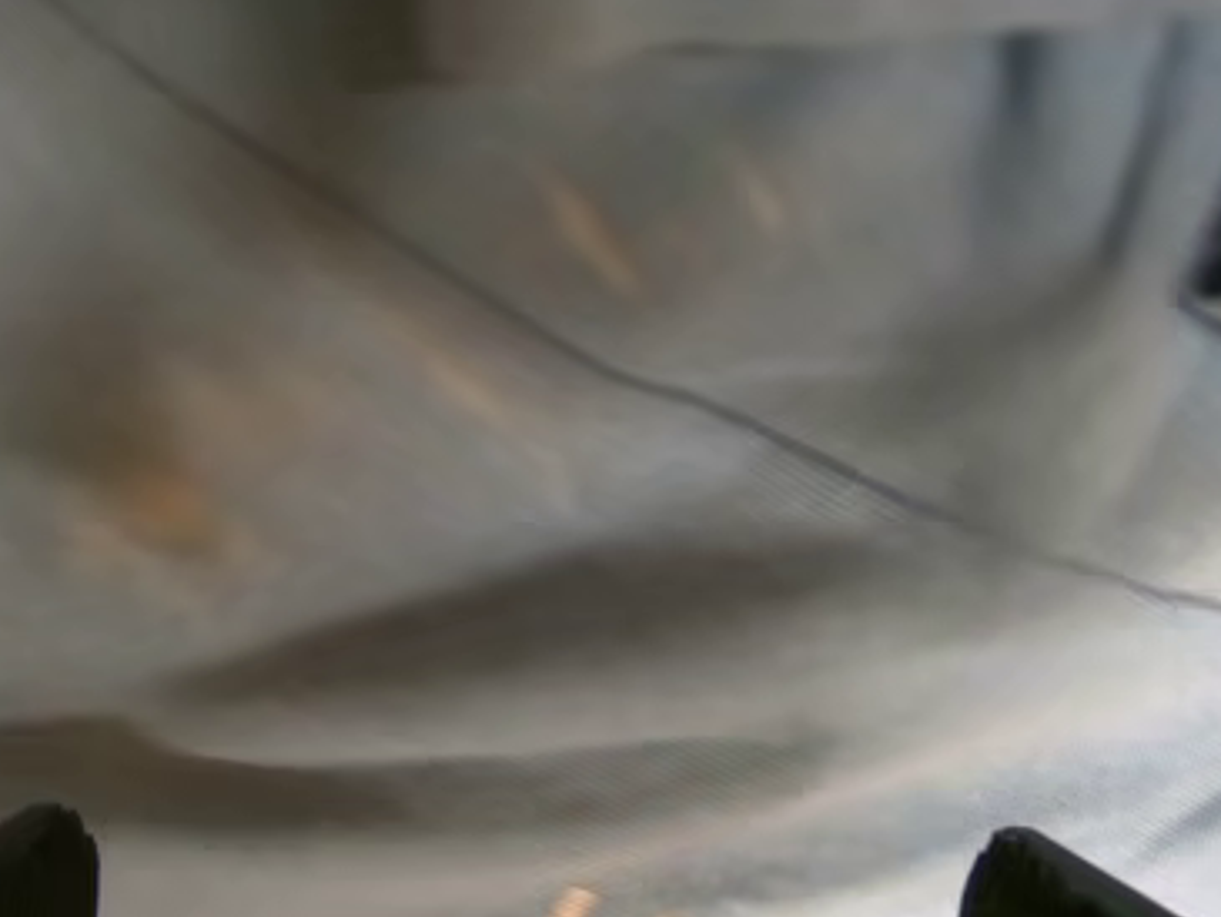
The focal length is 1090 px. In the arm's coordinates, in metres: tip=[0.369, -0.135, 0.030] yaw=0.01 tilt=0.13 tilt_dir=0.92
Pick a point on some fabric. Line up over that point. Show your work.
Fabric: pixel (560, 496)
Where the gripper would land: (508, 671)
Offset right in the picture ≈ 0.005 m
Offset up in the picture ≈ 0.022 m
Picture right, in the arm's axes = (cos(yaw), sin(yaw)) = (cos(0.01), sin(0.01)) = (1.000, 0.010)
Picture up, in the arm's axes = (-sin(yaw), cos(yaw)) = (-0.010, 1.000)
Move = offset right × picture right + offset up × picture up = 0.005 × (1.000, 0.010) + 0.022 × (-0.010, 1.000) = (0.005, 0.022) m
New position = tip + move = (0.369, -0.135) + (0.005, 0.022) = (0.374, -0.113) m
Length of the move = √(0.005² + 0.022²) = 0.023 m
Lined up before the move (within 0.02 m)? 0.023 ≥ 0.02, so no
